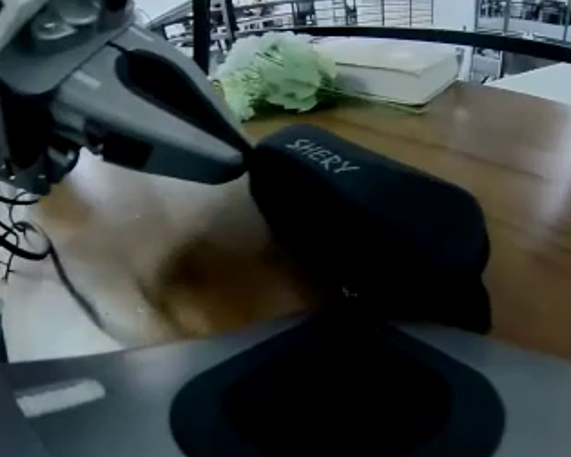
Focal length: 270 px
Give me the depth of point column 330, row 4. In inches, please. 148.0 inches
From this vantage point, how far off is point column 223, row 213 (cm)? 20.9 centimetres
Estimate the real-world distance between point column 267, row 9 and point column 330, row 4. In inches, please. 46.0 inches
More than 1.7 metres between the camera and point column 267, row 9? Yes
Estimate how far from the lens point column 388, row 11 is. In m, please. 4.122 metres
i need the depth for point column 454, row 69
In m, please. 0.301 metres
